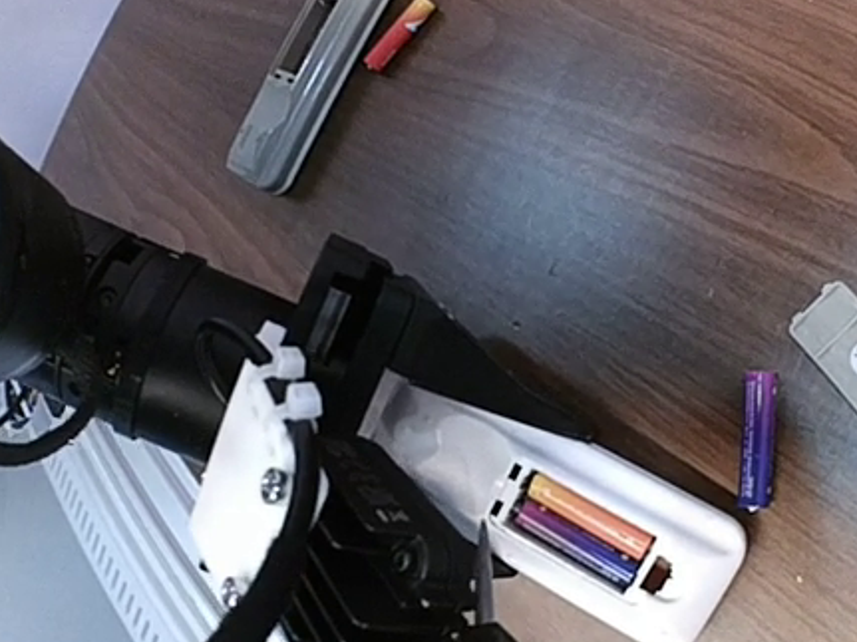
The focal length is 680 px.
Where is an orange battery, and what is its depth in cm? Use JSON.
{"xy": [545, 491], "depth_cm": 21.1}
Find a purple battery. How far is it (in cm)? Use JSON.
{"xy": [762, 382], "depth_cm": 19.6}
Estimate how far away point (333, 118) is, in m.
0.323
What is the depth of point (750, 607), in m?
0.195
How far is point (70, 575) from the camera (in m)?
0.411
